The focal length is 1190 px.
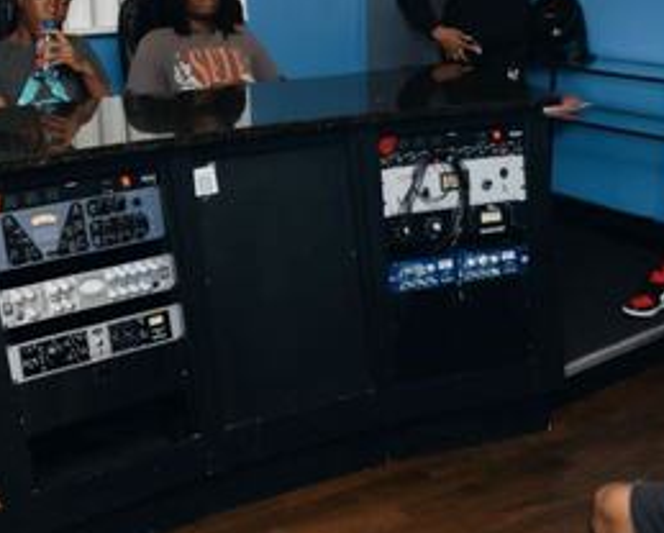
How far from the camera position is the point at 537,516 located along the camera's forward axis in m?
3.28

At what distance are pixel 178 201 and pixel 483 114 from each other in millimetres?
975

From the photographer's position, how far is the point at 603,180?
5633 mm

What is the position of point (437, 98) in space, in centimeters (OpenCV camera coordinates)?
(31, -49, 349)

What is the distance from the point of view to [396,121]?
3289 mm

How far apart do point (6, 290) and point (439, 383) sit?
1369 mm

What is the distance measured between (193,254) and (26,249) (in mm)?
455

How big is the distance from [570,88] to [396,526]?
120 inches

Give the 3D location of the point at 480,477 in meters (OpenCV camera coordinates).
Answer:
(0.43, 0.62, 3.50)

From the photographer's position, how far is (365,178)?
3.27m

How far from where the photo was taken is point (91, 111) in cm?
328

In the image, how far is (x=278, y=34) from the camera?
5.58m

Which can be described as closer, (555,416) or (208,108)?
(208,108)

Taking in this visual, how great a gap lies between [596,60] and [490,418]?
242cm

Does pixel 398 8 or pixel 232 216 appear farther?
pixel 398 8

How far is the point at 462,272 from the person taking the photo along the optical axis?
348cm

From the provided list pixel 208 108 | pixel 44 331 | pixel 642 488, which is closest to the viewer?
pixel 642 488

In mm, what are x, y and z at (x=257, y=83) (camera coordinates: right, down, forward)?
(-240, -590, 3842)

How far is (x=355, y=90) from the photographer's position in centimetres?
367

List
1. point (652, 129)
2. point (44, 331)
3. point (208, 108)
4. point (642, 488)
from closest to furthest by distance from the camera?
point (642, 488)
point (44, 331)
point (208, 108)
point (652, 129)

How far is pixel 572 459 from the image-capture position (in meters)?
3.62

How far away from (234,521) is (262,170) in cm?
95

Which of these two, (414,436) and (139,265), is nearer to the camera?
(139,265)
